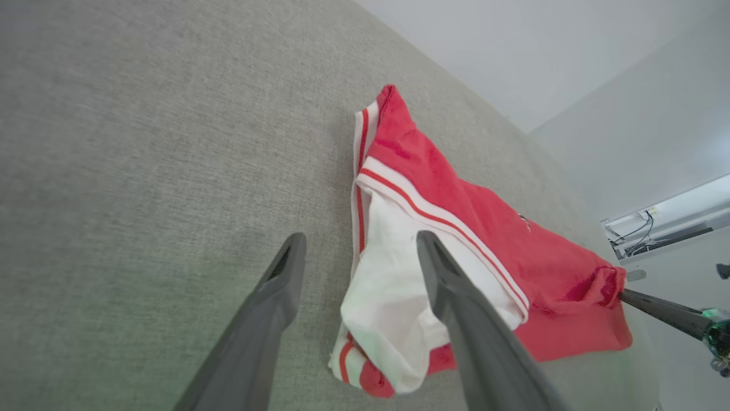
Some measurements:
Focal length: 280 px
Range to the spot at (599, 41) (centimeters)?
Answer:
58.4 cm
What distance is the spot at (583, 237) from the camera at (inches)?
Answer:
16.1 in
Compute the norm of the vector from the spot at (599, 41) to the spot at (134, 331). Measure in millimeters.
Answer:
854 mm
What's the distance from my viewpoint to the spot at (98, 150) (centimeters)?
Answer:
11.7 cm
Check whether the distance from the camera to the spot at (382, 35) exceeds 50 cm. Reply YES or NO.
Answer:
NO
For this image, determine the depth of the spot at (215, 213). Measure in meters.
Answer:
0.132 m
